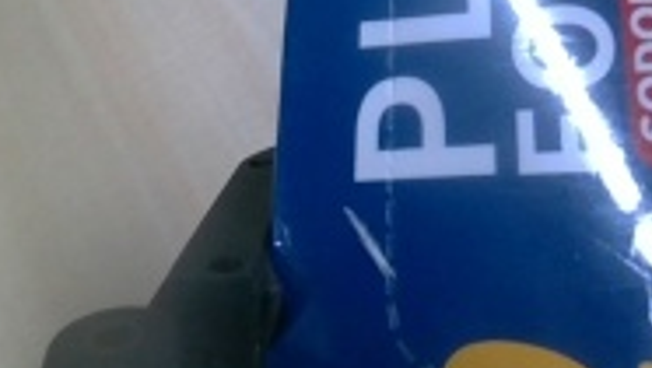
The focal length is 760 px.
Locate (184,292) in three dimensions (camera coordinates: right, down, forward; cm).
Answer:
(-1.3, 1.0, 7.3)

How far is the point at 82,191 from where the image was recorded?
18.3cm

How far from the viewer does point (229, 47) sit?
0.189 metres

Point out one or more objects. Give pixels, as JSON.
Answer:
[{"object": "box", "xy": [510, 85]}]

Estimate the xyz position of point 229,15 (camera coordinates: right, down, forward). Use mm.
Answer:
(-23, -42, 192)

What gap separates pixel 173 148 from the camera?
0.183 m

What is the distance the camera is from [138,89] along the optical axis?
0.189 metres

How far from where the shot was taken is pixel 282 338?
7.6 centimetres

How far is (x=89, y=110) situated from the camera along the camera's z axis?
0.189 metres

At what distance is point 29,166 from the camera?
186 mm

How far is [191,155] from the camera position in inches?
7.17
